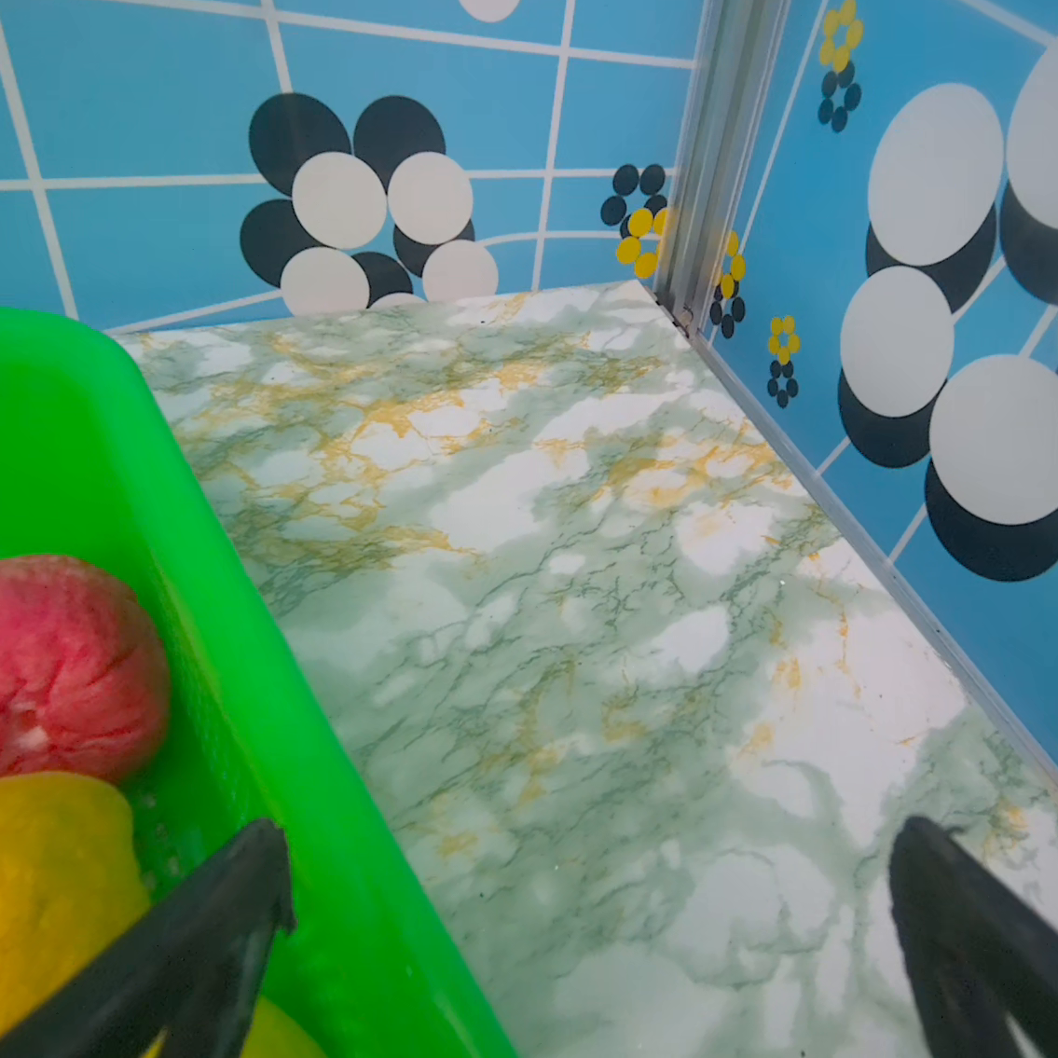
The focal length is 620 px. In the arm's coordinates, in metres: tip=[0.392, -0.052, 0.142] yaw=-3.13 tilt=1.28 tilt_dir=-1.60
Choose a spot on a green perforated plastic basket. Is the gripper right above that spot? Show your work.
Green perforated plastic basket: at (59, 407)
Where the gripper would land: (516, 1025)
Offset right in the picture ≈ -0.175 m
Offset up in the picture ≈ 0.144 m
Picture right, in the arm's axes = (cos(yaw), sin(yaw)) = (cos(-3.13), sin(-3.13)) = (-1.000, -0.012)
Picture up, in the arm's axes = (-sin(yaw), cos(yaw)) = (0.012, -1.000)
Move = offset right · picture right + offset up · picture up = -0.175 · (-1.000, -0.012) + 0.144 · (0.012, -1.000) = (0.177, -0.142) m
Goal = tip + move = (0.392, -0.052) + (0.177, -0.142) = (0.569, -0.194) m
Distance to move = √(0.177² + (-0.142)²) = 0.227 m
Lined up (within 0.02 m)? 0.227 ≥ 0.02, so no
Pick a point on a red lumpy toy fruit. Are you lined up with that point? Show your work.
Red lumpy toy fruit: at (10, 666)
Where the gripper would land: (516, 1025)
Offset right in the picture ≈ -0.147 m
Offset up in the picture ≈ 0.059 m
Picture right, in the arm's axes = (cos(yaw), sin(yaw)) = (cos(-3.13), sin(-3.13)) = (-1.000, -0.012)
Picture up, in the arm's axes = (-sin(yaw), cos(yaw)) = (0.012, -1.000)
Move = offset right · picture right + offset up · picture up = -0.147 · (-1.000, -0.012) + 0.059 · (0.012, -1.000) = (0.148, -0.057) m
Goal = tip + move = (0.392, -0.052) + (0.148, -0.057) = (0.540, -0.109) m
Distance to move = √(0.148² + (-0.057)²) = 0.159 m
Lined up (within 0.02 m)? 0.159 ≥ 0.02, so no
